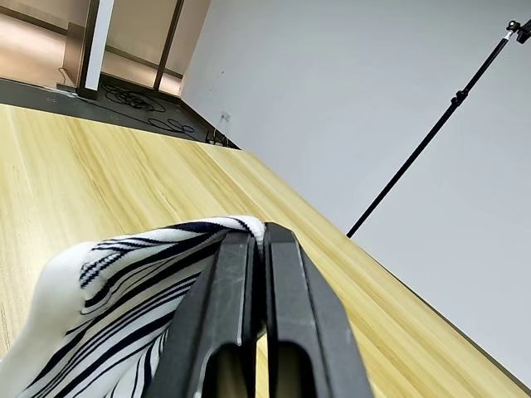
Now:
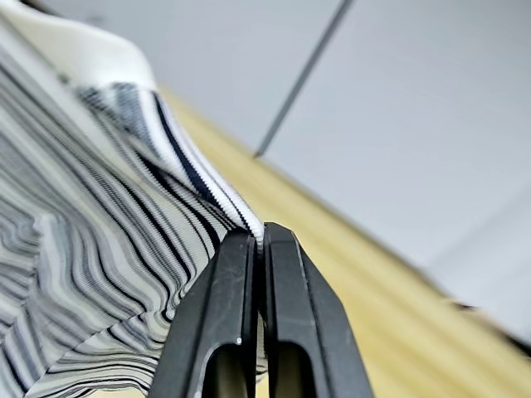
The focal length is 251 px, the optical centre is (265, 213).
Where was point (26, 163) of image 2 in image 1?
hidden
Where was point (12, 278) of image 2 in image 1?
hidden
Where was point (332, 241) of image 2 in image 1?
[423, 333]
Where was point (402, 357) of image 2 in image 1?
out of view
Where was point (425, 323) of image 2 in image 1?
out of view
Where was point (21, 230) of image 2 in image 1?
hidden
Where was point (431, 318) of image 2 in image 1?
out of view
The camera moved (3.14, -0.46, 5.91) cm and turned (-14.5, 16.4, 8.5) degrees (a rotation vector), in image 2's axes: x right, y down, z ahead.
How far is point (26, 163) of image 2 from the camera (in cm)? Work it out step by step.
Match in image 1: hidden, so can't triangulate
Estimated depth ≈ 11.0 cm
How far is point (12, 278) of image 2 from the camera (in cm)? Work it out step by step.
Match in image 1: hidden, so can't triangulate
Estimated depth ≈ 14.7 cm
